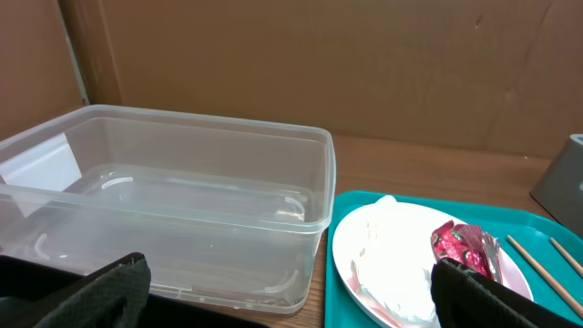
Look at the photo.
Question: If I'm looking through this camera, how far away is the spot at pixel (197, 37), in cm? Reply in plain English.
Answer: It's 57.7 cm away.

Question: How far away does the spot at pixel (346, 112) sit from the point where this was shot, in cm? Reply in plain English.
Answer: I'd estimate 59.6 cm.

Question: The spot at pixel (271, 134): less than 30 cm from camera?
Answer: no

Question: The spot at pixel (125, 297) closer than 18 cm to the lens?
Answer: yes

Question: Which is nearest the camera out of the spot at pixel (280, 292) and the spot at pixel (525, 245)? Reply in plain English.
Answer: The spot at pixel (280, 292), by the look of it.

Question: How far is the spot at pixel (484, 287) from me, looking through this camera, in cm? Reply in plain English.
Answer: It's 7.2 cm away.

